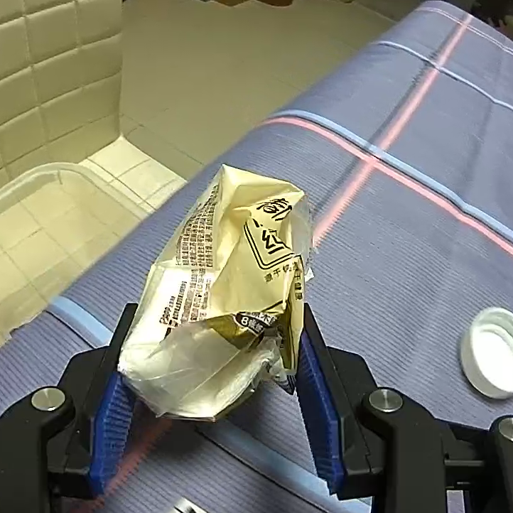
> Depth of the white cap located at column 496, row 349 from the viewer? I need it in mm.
157 mm, roughly.
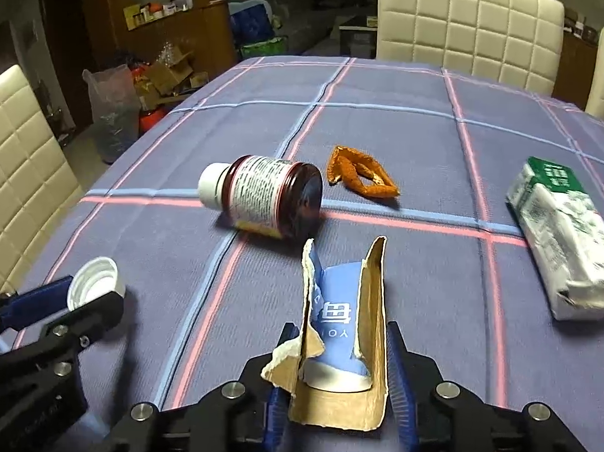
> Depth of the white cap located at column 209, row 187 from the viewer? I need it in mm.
166 mm, roughly.
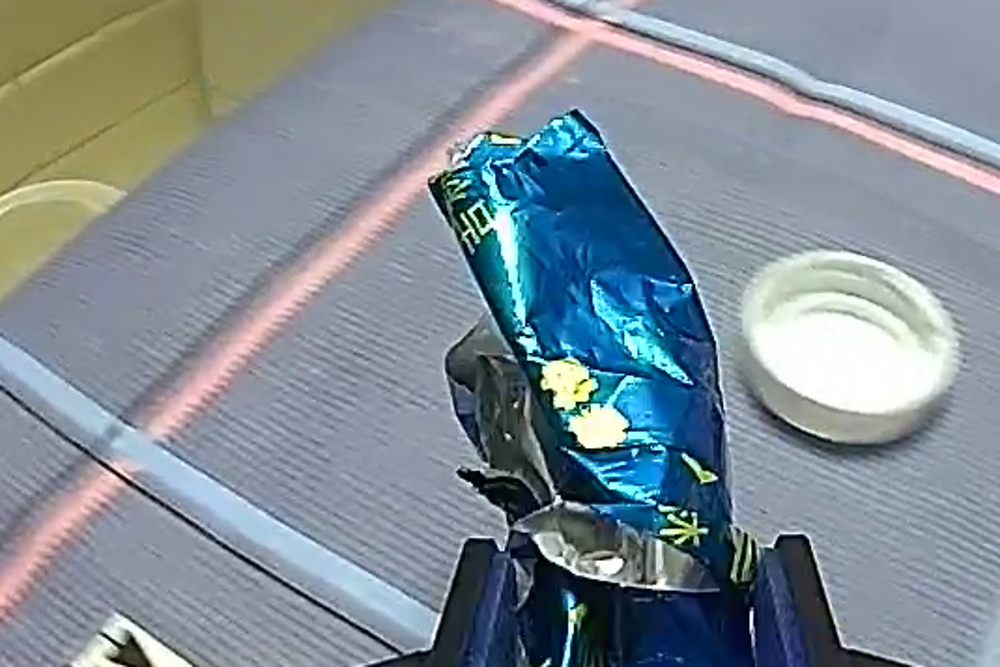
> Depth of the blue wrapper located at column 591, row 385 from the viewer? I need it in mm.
124 mm, roughly.
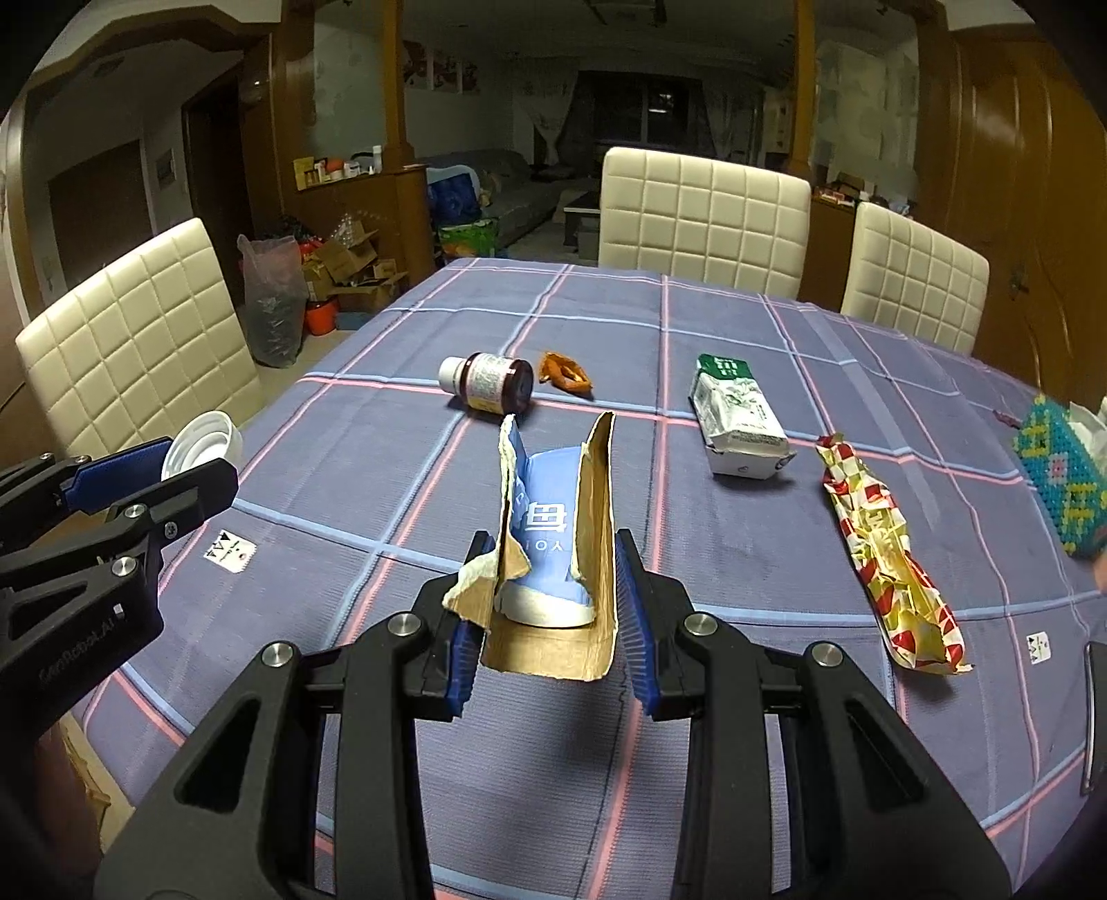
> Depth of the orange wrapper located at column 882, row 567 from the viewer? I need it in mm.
203 mm, roughly.
